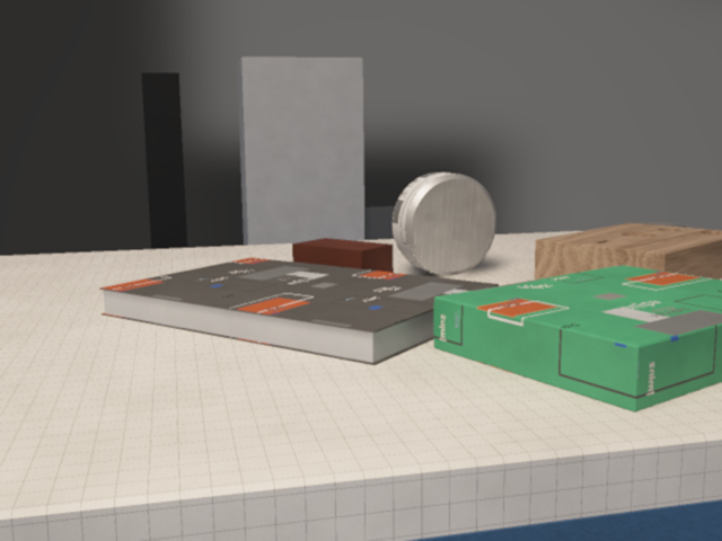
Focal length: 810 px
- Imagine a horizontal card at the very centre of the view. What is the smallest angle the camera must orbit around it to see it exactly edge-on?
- 10°.
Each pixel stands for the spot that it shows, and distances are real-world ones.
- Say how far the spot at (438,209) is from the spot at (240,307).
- 23.5 centimetres.
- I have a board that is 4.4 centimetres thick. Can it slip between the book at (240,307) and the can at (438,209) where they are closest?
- Yes.
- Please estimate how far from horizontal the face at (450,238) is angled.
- 90°.
